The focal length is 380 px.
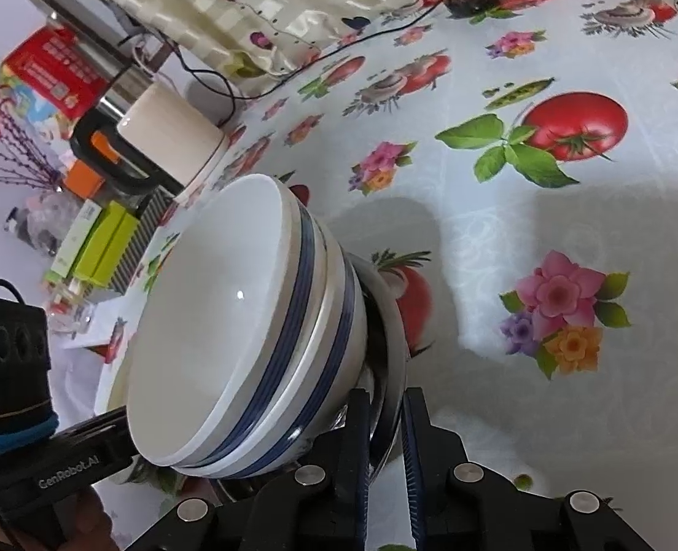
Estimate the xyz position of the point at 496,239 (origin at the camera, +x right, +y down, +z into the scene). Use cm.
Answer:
(7.8, -1.9, 17.6)

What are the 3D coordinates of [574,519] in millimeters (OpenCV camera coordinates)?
(45, 47, 51)

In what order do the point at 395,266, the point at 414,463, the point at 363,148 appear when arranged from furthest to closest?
1. the point at 363,148
2. the point at 395,266
3. the point at 414,463

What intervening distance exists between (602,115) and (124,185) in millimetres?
576

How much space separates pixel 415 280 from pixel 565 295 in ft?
0.262

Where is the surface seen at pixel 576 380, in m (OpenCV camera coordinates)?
(0.090, 0.039, 0.119)

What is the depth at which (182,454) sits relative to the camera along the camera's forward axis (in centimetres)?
9.3

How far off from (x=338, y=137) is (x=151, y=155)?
1.155 feet

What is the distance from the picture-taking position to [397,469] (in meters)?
0.150

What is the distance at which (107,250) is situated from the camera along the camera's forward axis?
24.01 inches

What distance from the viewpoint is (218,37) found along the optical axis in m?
0.535

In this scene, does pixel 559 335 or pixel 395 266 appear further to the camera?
pixel 395 266

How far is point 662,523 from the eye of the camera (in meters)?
0.069

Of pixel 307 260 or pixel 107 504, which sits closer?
pixel 307 260

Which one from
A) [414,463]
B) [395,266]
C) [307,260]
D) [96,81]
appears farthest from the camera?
[96,81]

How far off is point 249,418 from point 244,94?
0.698 meters

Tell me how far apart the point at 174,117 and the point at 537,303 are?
22.61 inches

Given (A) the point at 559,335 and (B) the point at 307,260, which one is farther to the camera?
(A) the point at 559,335

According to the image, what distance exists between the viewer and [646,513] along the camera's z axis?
0.249 feet

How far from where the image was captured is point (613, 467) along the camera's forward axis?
3.67 inches

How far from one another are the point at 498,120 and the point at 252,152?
35.3cm

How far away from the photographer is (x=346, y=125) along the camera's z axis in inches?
13.65

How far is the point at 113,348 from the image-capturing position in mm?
501
